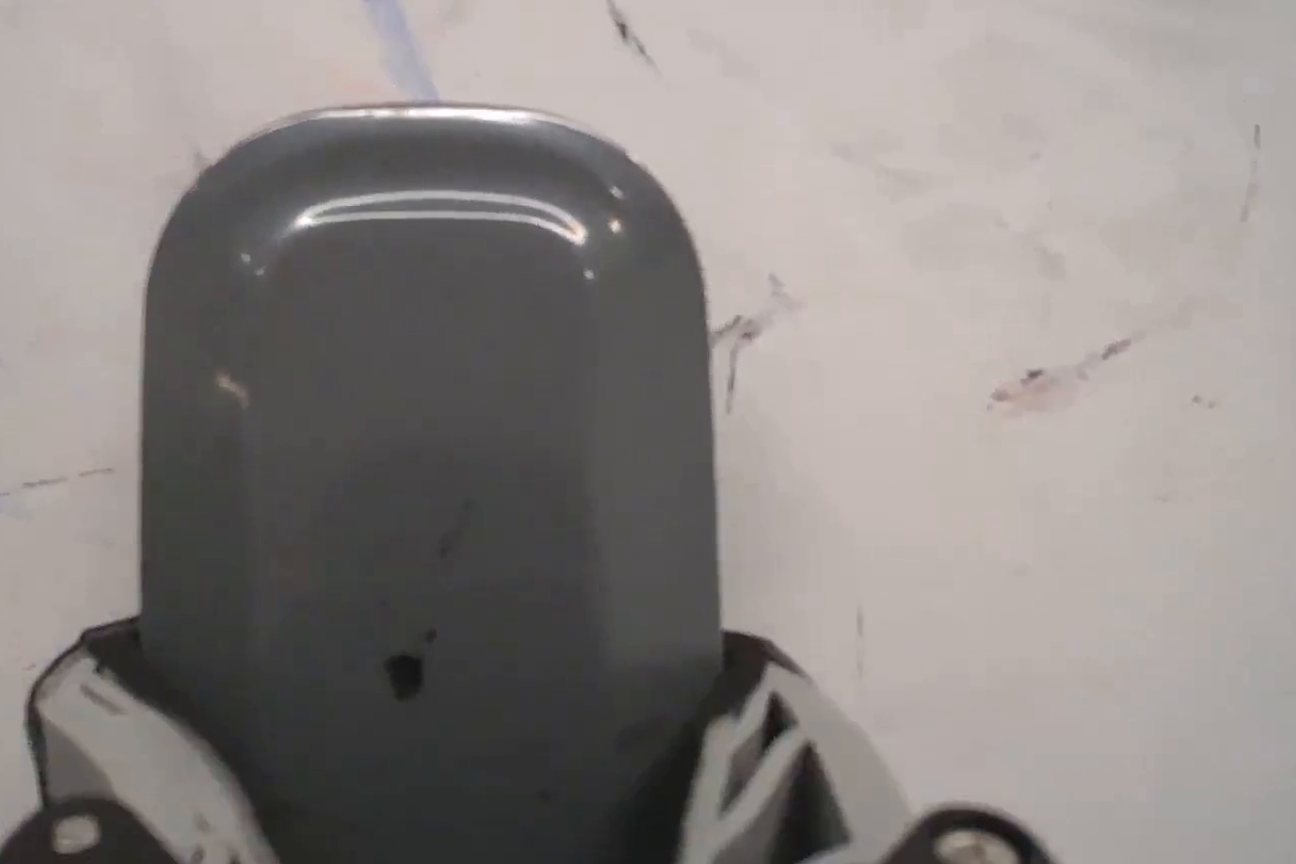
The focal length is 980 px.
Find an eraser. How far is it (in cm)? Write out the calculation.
Location: (427, 402)
Opposite edges: (141, 570), (716, 570)
Apparent size = 716 - 141 = 575 px
Actual size: about 5.8 cm
Distance = focal length * actual size / apparent size = 980 * 5.8 / 575 = 9.9 cm
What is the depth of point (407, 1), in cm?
12.5
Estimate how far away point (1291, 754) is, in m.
0.132
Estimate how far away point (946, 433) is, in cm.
12.9
